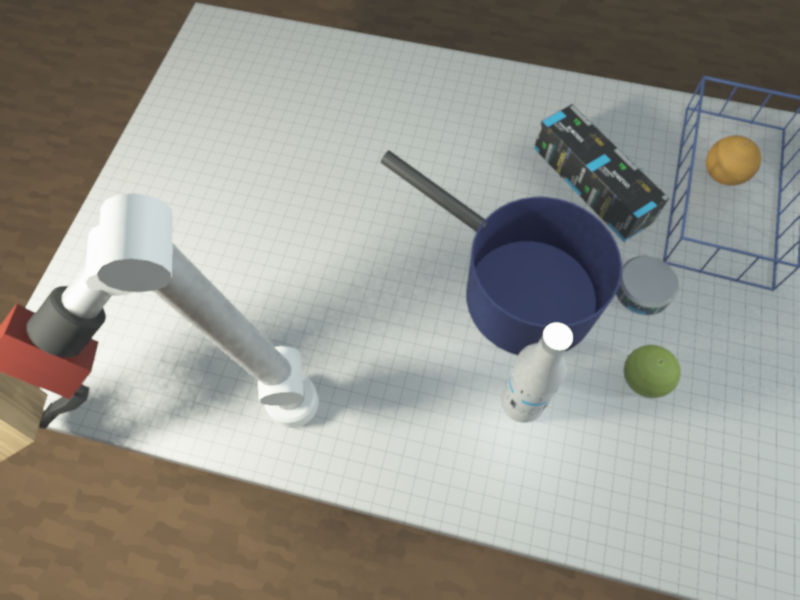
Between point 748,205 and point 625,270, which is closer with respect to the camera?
point 625,270

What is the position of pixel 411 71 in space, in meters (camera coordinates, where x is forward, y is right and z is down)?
(1.185, 0.020, -0.407)

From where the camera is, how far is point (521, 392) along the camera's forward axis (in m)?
0.811

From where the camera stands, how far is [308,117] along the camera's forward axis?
1139mm

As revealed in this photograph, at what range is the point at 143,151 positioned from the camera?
43.65 inches

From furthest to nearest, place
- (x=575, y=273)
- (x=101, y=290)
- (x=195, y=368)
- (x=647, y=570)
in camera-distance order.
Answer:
(x=575, y=273) > (x=195, y=368) > (x=647, y=570) > (x=101, y=290)

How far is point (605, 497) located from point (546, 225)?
1.274 feet

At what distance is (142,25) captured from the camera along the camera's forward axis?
2109mm

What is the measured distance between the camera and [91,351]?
77.2 centimetres

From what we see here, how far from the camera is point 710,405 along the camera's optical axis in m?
0.913

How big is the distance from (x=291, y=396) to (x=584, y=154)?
57.6 cm

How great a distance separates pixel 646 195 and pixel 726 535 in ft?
1.563

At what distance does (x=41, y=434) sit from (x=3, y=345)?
0.955 m

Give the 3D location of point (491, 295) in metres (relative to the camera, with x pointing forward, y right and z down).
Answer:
(0.984, 0.135, -0.007)

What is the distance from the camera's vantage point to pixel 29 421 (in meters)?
0.784

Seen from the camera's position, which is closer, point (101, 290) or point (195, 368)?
point (101, 290)

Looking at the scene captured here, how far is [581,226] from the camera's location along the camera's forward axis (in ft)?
3.101
